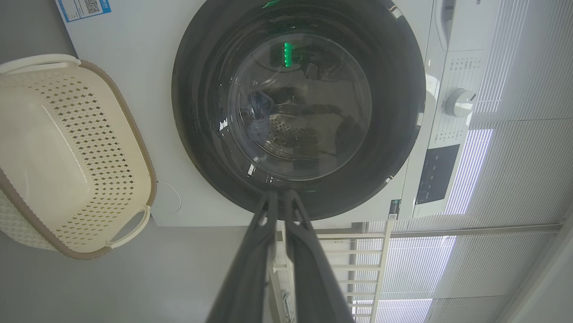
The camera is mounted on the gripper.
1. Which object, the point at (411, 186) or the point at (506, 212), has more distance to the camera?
point at (506, 212)
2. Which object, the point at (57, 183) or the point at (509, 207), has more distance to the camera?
point at (509, 207)
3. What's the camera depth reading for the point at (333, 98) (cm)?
44.5
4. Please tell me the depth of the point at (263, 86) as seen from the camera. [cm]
44.7
